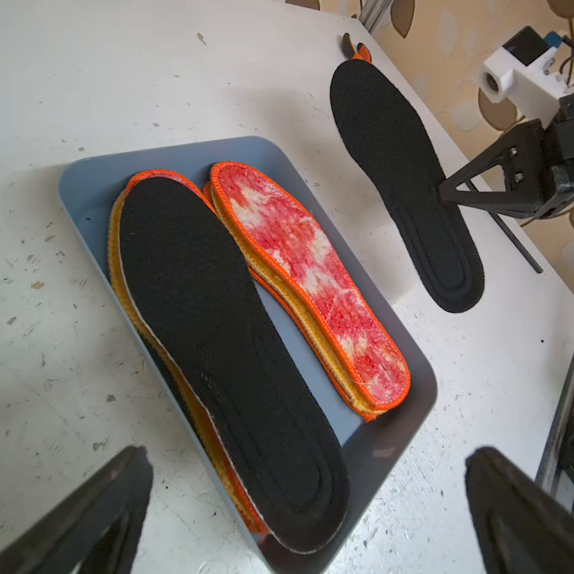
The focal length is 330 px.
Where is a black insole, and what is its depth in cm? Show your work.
Location: (379, 124)
Opposite edges: (343, 62), (478, 300)
Size in pixels = √((478 - 343)² + (300 - 62)²) = 274 px
Real size ≈ 23.3 cm
Distance = focal length · real size / size in pixels = 330 · 23.3 / 274 = 28.1 cm
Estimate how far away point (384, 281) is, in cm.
36.3
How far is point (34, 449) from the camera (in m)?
0.17
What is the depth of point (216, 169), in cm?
27.9
